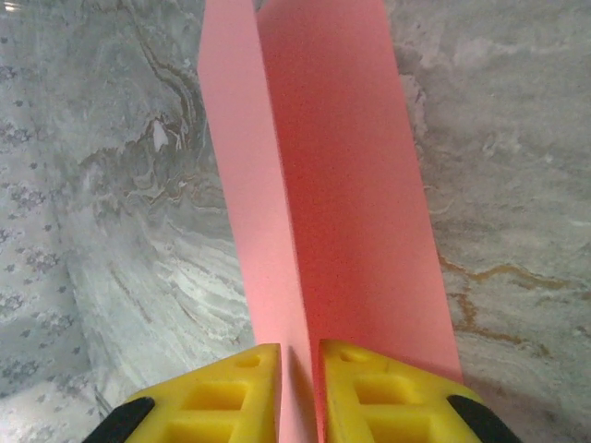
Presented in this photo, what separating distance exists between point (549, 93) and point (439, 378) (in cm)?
5.9

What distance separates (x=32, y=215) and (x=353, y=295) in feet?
2.33

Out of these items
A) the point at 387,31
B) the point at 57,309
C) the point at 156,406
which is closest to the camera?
the point at 156,406

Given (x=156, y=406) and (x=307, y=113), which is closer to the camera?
(x=156, y=406)

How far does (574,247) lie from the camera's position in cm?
7.1

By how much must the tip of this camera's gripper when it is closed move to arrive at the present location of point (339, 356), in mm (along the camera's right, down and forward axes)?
(8, -5, -13)

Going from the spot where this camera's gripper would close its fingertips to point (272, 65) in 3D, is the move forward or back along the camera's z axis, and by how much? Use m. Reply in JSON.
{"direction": "forward", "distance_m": 0.023}

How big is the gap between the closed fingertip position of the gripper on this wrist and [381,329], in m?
0.03

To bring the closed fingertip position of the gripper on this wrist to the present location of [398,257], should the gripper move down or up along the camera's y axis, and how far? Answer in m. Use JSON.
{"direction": "up", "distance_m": 0.025}

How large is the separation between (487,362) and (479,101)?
63 millimetres

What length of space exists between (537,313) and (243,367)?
65 mm

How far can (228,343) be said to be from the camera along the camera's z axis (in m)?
0.20

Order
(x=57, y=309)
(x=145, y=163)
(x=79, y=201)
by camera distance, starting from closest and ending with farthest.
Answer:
(x=145, y=163)
(x=79, y=201)
(x=57, y=309)

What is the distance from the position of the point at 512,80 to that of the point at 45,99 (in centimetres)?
58.9

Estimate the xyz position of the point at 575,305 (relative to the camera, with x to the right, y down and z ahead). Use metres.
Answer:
(0.057, 0.017, 0.073)

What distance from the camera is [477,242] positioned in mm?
85

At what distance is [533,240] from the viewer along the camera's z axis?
0.08 meters

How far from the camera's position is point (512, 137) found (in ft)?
0.25

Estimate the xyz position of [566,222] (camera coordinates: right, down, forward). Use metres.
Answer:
(0.054, 0.000, 0.071)

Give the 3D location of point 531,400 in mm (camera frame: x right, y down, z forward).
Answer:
(54, 41, 83)

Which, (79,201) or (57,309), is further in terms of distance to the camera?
(57,309)

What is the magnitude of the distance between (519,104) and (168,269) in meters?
0.23

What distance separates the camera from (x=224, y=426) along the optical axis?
5.8cm

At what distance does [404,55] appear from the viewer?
0.297ft

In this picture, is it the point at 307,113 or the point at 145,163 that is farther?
the point at 145,163

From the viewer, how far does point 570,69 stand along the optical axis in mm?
66

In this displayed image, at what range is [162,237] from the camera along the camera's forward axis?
0.24 m
